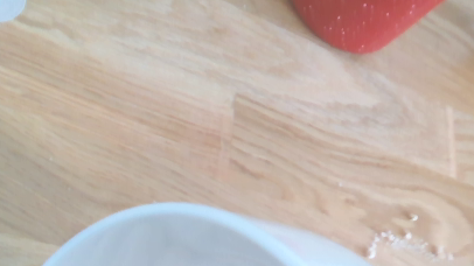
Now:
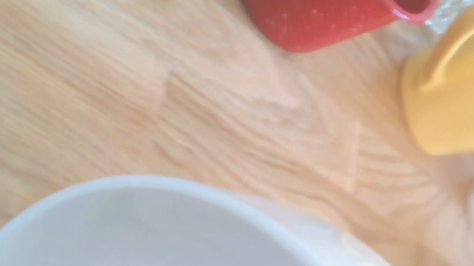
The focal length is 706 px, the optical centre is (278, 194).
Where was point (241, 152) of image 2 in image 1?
[322, 156]
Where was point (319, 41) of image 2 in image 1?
[381, 34]
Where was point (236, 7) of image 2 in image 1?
[294, 24]
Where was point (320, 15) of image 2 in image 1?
[372, 8]
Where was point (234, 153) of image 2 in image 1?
[315, 158]
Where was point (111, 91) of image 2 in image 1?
[181, 121]
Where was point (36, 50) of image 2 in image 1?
[105, 97]
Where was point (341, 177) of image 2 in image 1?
[441, 165]
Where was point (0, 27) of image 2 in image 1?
[70, 83]
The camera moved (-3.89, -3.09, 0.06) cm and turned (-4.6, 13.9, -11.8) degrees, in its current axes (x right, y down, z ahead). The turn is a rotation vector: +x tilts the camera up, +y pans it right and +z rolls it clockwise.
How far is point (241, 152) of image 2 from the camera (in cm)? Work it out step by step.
Same point in image 1: (322, 156)
Lens distortion: small
Corrected for the turn = (322, 156) rotated by (4.6, -13.9, 11.8) degrees = (163, 90)
Parallax in x = 163 - 241 = -78 px
Pixels from centre = 163 - 278 = -115 px
Depth = (focal length * move right - pixels from centre * move ahead) / parallax = (706 * (-3.89) - (-115) * 0.06) / (-78) = (-2746.34 - (-6.9)) / (-78) = -2739.44 / (-78) = 35.1 cm
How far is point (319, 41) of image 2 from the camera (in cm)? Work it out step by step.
Same point in image 1: (381, 34)
Lens distortion: small
Corrected for the turn = (381, 34) rotated by (4.6, -13.9, 11.8) degrees = (247, -17)
Parallax in x = 247 - 319 = -72 px
Pixels from centre = 247 - 278 = -31 px
Depth = (focal length * move right - pixels from centre * move ahead) / parallax = (706 * (-3.89) - (-31) * 0.06) / (-72) = (-2746.34 - (-1.86)) / (-72) = -2744.48 / (-72) = 38.1 cm
